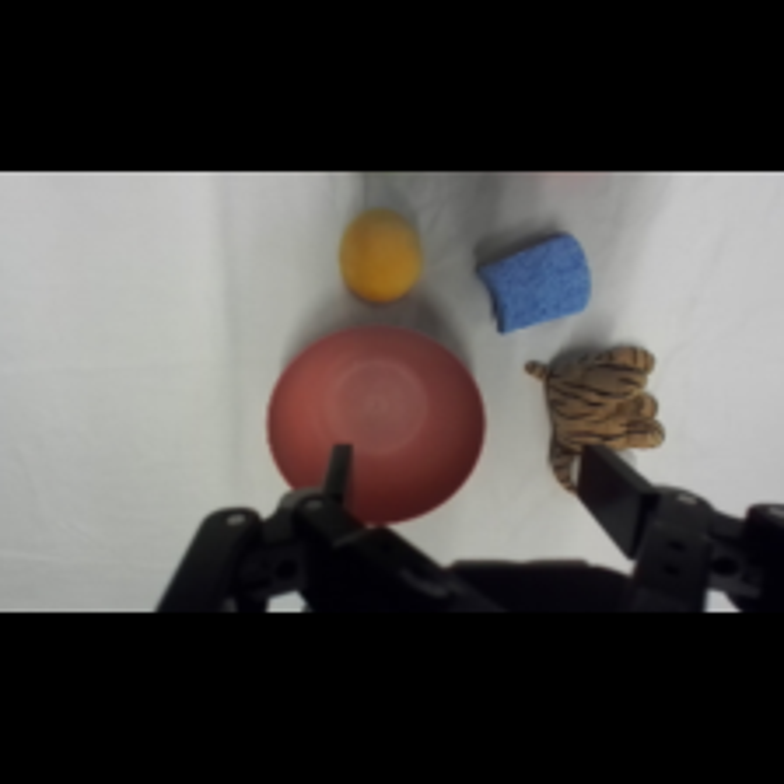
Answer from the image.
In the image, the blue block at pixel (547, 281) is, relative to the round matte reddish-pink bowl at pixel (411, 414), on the right.
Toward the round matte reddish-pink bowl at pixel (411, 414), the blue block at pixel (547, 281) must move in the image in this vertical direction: down.
